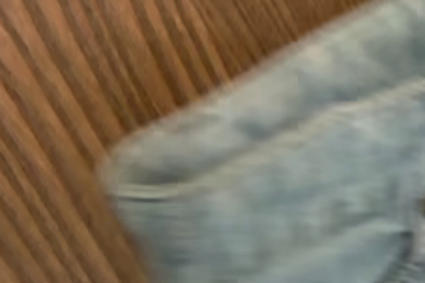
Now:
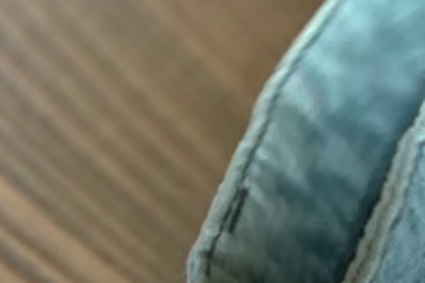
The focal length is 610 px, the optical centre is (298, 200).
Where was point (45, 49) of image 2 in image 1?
[111, 211]
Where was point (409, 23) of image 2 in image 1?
[386, 233]
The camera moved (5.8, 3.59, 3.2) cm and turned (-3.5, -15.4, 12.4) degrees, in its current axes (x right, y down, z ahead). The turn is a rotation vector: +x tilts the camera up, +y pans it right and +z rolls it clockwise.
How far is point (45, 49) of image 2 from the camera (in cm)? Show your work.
Match in image 1: (111, 211)
Lens distortion: small
With the camera's turn undone = (111, 211) rotated by (3.5, 15.4, -12.4) degrees = (282, 195)
Parallax in x = 282 - 45 = 237 px
Pixels from centre = 282 - 298 = -16 px
Depth = (focal length · move right - pixels from centre · move ahead) / parallax = (610 · 5.8 - (-16) · 3.2) / 237 = (3538 - (-51.2)) / 237 = 3589.2 / 237 = 15.1 cm
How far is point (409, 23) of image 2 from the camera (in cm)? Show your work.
Match in image 1: (386, 233)
Lens distortion: small
With the camera's turn undone = (386, 233) rotated by (3.5, 15.4, -12.4) degrees = (565, 157)
Parallax in x = 565 - 409 = 156 px
Pixels from centre = 565 - 298 = 267 px
Depth = (focal length · move right - pixels from centre · move ahead) / parallax = (610 · 5.8 - 267 · 3.2) / 156 = (3538 - 854.4) / 156 = 2683.6 / 156 = 17.2 cm
